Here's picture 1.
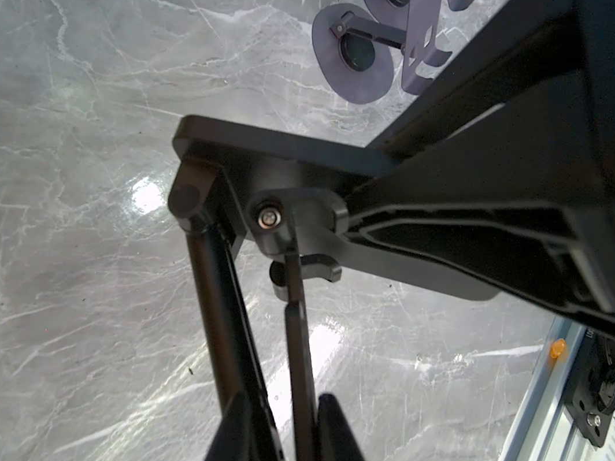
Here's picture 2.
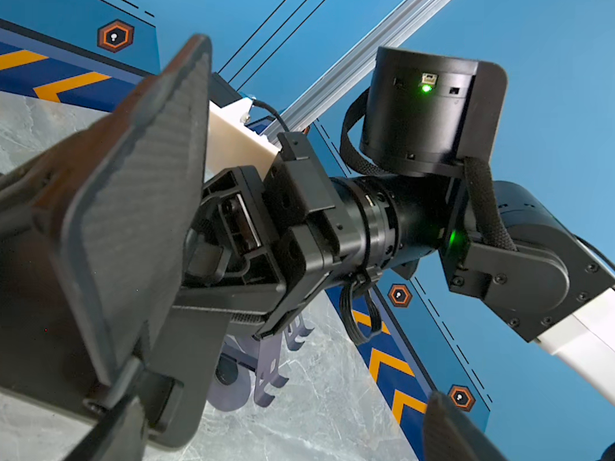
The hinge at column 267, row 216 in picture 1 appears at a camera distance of 11.0 centimeters.
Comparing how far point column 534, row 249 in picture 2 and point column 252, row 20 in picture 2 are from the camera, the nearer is point column 534, row 249 in picture 2.
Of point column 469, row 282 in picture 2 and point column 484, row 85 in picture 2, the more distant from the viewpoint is point column 469, row 282 in picture 2.
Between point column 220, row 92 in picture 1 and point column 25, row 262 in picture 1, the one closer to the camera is point column 25, row 262 in picture 1.
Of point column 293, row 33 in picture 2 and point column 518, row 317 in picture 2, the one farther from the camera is point column 293, row 33 in picture 2.
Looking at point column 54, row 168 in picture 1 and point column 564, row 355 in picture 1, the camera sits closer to point column 54, row 168 in picture 1.
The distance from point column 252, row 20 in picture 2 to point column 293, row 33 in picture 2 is 9.5 centimeters.
